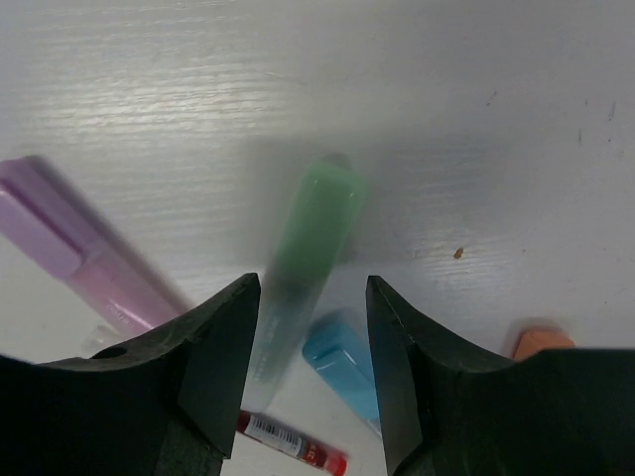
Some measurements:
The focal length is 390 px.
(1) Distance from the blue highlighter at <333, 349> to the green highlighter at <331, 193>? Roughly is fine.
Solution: Going straight from the green highlighter at <331, 193> to the blue highlighter at <333, 349> covers 7 cm.
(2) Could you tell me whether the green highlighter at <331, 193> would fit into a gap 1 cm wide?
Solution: no
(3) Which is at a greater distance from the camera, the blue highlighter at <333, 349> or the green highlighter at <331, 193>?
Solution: Between the blue highlighter at <333, 349> and the green highlighter at <331, 193>, the one lying at greater depth is the blue highlighter.
